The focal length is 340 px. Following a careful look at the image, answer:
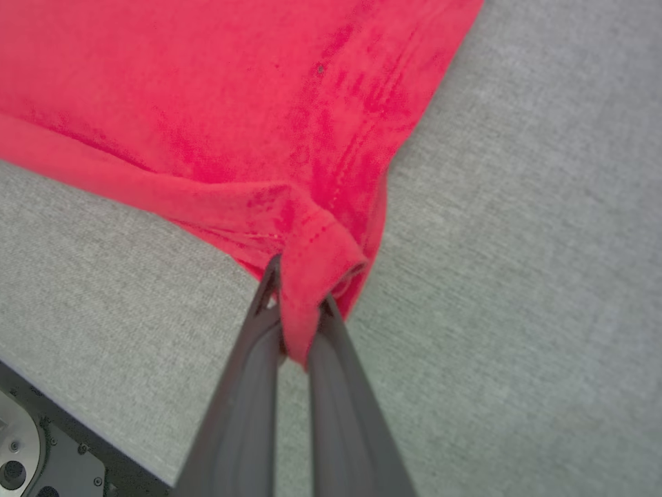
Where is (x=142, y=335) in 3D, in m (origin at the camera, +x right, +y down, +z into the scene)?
(-0.070, 0.032, 0.118)

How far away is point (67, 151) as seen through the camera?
108 millimetres

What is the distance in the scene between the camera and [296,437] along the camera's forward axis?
119mm

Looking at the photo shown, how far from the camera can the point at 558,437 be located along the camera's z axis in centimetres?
12.3

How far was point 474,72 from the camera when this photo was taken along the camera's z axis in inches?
5.25

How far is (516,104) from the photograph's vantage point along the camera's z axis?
0.438 ft

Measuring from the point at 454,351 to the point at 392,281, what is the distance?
32 millimetres

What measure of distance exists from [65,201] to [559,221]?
18.3 centimetres

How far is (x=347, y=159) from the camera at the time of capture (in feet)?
0.37

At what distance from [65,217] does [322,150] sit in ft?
0.33

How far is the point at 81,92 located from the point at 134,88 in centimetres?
2.1

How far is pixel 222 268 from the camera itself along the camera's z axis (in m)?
0.12

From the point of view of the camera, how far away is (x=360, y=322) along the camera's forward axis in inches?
4.73

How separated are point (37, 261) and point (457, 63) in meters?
0.18

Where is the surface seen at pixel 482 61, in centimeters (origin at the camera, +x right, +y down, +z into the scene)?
(5.7, -7.1, 13.4)

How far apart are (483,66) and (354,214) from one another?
0.260 ft

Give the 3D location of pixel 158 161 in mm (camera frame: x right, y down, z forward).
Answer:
(-60, -30, 111)

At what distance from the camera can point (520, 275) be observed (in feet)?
0.42
